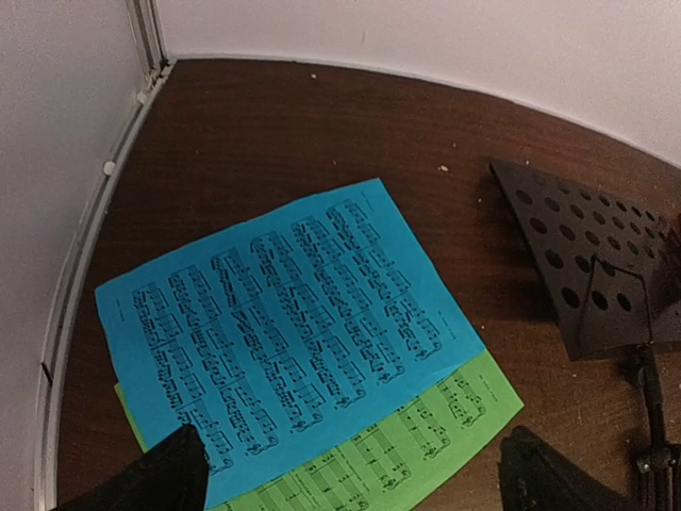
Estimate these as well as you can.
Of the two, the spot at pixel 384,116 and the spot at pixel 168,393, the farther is the spot at pixel 384,116.
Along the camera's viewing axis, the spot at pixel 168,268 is 29.0 centimeters out.
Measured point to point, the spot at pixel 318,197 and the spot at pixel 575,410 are 33.9 centimeters apart.
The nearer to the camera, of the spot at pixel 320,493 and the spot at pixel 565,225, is the spot at pixel 320,493.
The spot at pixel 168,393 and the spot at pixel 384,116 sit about 38.0 centimeters from each other.
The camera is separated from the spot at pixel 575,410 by 29.4 centimeters.
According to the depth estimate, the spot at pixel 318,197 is 34.5 centimeters from the camera.
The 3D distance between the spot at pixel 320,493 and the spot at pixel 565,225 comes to 35.0 centimeters.
